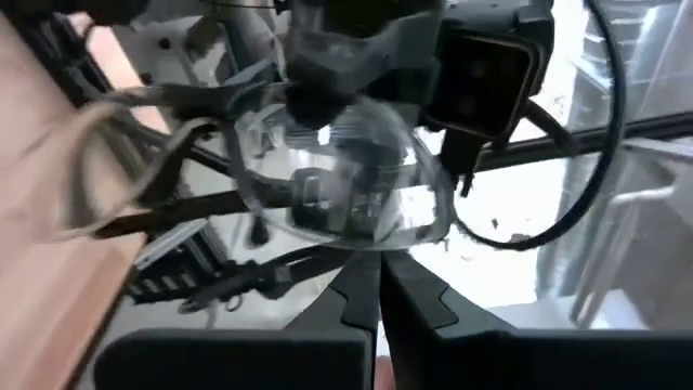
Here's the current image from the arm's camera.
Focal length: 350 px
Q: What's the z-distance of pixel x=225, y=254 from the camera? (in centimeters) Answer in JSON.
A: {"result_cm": 84.4}
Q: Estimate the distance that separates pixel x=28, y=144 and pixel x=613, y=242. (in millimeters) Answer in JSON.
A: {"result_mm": 3394}
